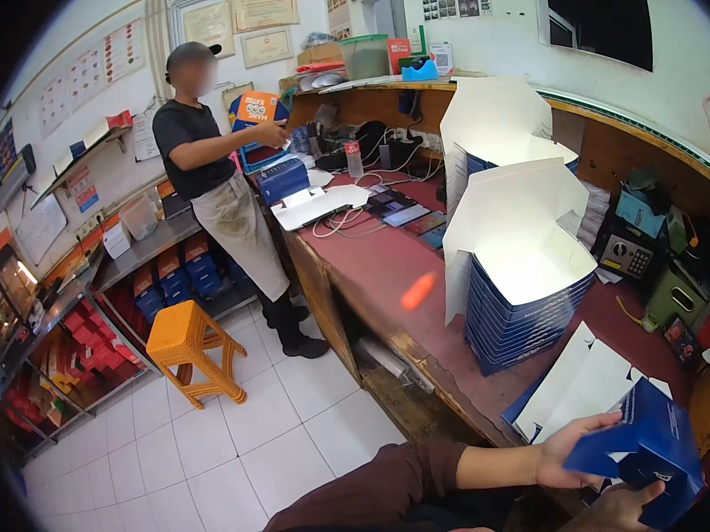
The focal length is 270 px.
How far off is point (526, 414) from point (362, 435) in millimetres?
924

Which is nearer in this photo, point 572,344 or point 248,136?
point 572,344

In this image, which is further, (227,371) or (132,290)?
(132,290)

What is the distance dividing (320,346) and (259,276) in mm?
551

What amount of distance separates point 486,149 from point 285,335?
1.274 m

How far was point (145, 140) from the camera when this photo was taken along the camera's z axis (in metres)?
1.299

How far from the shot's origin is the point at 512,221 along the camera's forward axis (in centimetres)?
35.3

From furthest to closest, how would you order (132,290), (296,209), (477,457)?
(132,290), (296,209), (477,457)

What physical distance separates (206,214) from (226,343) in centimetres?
69.3

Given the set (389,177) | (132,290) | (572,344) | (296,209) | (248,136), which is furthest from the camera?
(132,290)

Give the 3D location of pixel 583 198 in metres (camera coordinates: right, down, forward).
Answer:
(0.356, -0.115, 0.310)

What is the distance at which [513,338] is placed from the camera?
349 mm

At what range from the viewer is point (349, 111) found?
1765 millimetres

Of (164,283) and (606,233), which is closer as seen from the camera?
(606,233)

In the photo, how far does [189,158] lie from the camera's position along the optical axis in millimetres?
706

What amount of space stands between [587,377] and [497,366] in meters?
0.198

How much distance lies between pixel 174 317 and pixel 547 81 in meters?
1.810

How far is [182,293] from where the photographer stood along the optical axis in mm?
1527

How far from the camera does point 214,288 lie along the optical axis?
1611 millimetres

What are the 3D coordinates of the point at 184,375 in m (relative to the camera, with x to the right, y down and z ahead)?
(-0.947, 0.575, 1.188)

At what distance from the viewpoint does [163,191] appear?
153.6cm

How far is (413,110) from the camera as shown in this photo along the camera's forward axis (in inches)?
47.02

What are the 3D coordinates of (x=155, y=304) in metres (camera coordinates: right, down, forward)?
(-1.314, 0.228, 1.421)
